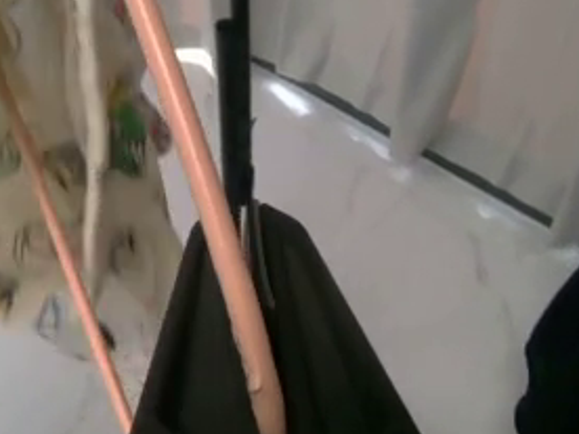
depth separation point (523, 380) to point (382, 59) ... 1.0 ft
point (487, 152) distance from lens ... 5.2 ft
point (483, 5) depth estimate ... 4.6 ft
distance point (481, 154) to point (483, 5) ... 1.1 ft
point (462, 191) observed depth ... 5.3 ft
